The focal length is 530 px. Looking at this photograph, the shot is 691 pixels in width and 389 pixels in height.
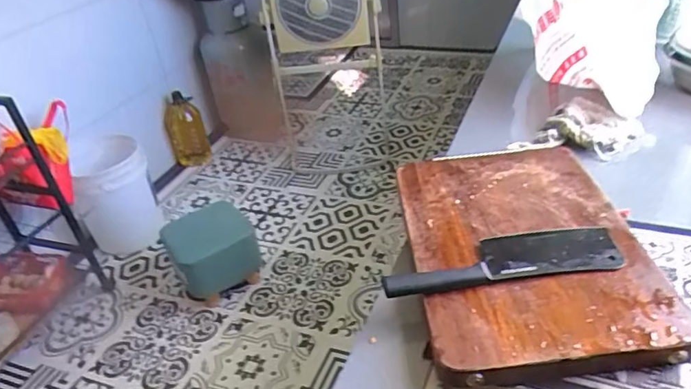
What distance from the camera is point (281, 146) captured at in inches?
99.14

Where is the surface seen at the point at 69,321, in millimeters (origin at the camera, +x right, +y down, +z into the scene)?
(-931, 432, 1826)

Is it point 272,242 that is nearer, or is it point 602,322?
point 602,322

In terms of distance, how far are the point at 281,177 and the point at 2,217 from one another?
105.1 centimetres

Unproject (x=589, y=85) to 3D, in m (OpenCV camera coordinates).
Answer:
(0.467, -0.209, 1.007)

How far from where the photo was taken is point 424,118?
8.875 ft

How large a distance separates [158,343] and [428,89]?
1.882 m

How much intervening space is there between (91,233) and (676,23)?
1962 millimetres

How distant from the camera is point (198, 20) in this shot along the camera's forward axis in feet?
8.096

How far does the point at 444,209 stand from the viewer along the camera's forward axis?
0.734 metres

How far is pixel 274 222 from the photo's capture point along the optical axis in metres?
2.167

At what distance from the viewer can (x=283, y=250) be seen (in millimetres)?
2041

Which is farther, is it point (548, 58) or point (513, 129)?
point (513, 129)

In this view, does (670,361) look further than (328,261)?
No

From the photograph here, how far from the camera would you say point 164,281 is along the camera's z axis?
1.966m

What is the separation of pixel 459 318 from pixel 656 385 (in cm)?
20.4

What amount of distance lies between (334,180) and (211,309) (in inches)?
32.96

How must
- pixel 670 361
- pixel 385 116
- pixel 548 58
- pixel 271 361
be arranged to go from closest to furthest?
pixel 670 361
pixel 548 58
pixel 271 361
pixel 385 116

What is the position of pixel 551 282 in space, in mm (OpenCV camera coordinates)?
(237, 102, 601)

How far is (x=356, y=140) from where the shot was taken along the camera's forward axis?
2.697 m

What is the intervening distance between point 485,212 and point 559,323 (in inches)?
7.76

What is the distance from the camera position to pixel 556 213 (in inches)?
27.40

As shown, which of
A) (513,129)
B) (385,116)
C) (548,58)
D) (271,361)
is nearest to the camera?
(548,58)
